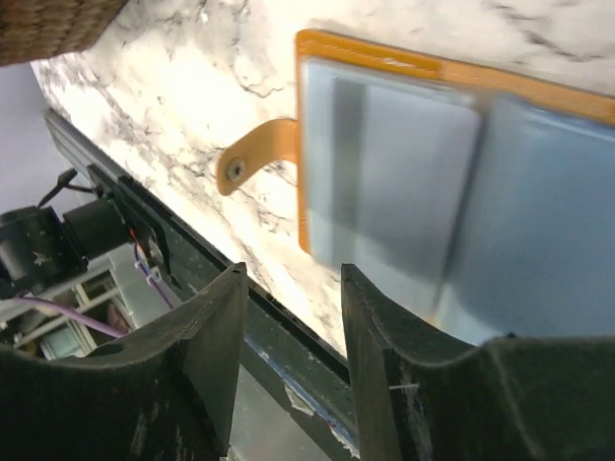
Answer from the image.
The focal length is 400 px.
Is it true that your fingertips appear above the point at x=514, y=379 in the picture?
Yes.
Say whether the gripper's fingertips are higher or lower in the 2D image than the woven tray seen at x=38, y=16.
Lower.
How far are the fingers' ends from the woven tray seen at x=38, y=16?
Approximately 8.3 inches.
